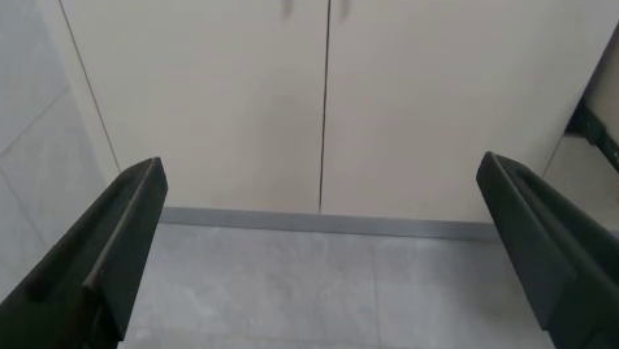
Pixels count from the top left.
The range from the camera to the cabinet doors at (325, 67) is 70 centimetres.
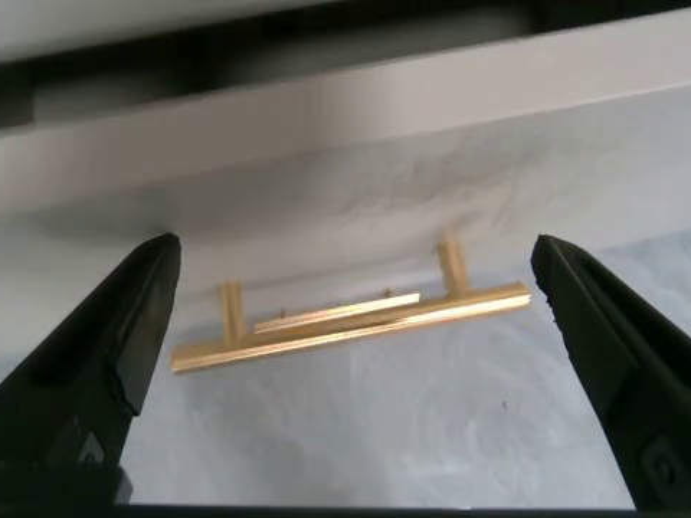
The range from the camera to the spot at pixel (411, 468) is 64 centimetres.
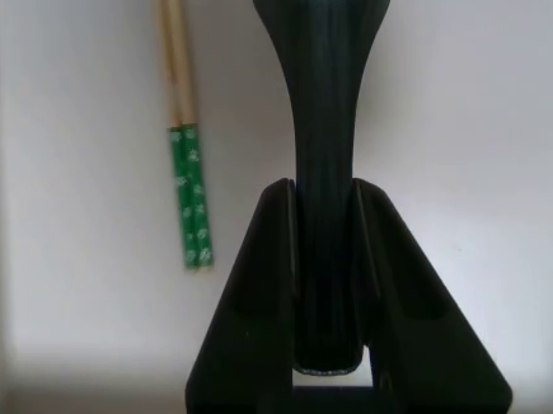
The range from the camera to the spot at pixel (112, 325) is 24 centimetres.
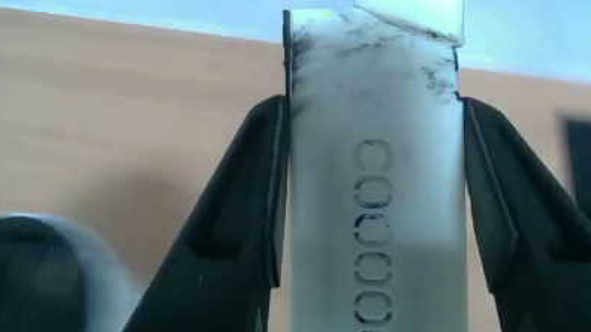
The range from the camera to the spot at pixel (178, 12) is 68 centimetres.
